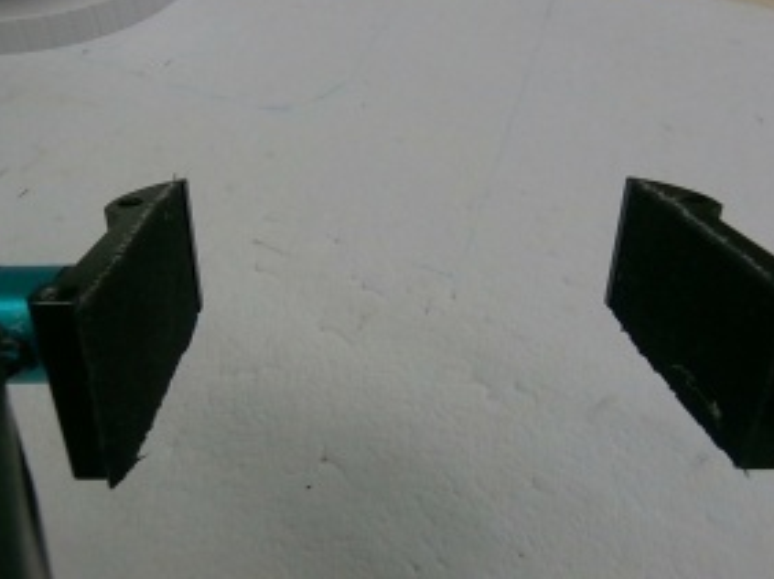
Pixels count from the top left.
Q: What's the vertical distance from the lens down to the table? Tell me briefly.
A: The lens's height over the table is 14.6 cm.
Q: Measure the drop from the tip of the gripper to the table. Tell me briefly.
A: The tool tip's height over the table is 5.7 cm.
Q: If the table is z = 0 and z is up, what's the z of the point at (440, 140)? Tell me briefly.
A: Relative to the table, the height of the point at (440, 140) is 0.0 cm.
